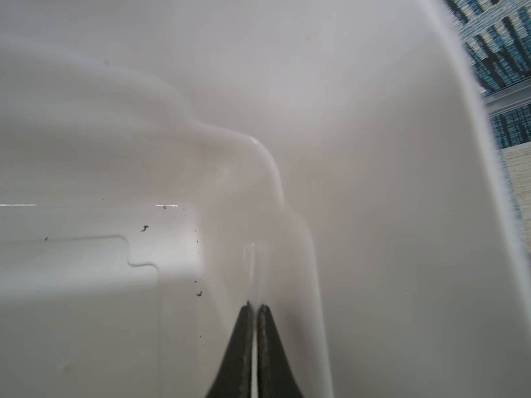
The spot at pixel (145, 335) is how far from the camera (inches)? Measured from the camera, the spot at pixel (145, 335) is 6 inches away.
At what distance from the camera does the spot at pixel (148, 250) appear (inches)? The spot at pixel (148, 250) has a depth from the camera of 6 inches.
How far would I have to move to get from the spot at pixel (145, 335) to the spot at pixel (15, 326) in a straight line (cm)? The segment joining the spot at pixel (145, 335) and the spot at pixel (15, 326) has a length of 7 centimeters.
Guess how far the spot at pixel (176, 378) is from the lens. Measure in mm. The distance from the camera to the spot at pixel (176, 378) is 156 millimeters.
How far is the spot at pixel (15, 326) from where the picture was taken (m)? In camera coordinates, the spot at pixel (15, 326) has a depth of 0.12 meters.
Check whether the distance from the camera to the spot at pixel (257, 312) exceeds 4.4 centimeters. Yes.
